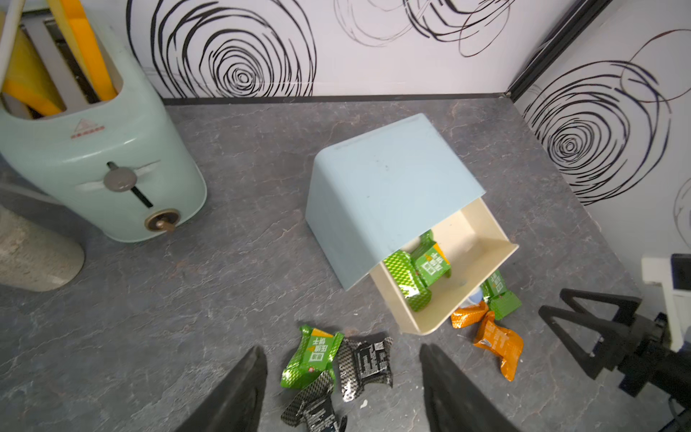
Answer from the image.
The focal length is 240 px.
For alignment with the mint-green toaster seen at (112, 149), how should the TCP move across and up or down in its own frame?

21.1 cm left and 4.1 cm up

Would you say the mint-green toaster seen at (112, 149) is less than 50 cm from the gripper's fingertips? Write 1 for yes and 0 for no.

1

